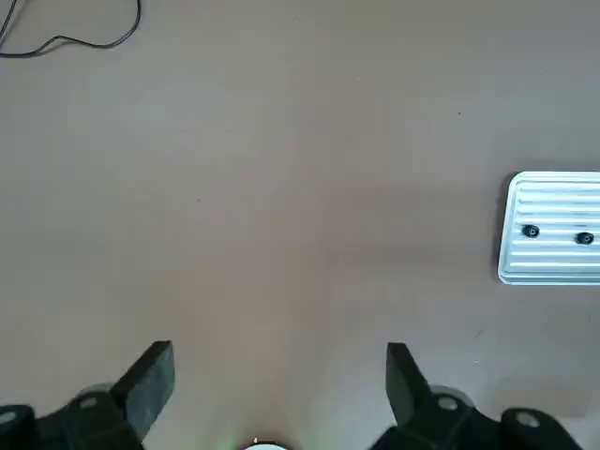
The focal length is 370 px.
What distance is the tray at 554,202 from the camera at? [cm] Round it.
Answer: approximately 62 centimeters
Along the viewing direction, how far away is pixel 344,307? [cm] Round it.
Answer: approximately 65 centimeters
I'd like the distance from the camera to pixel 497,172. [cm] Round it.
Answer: approximately 61 centimeters
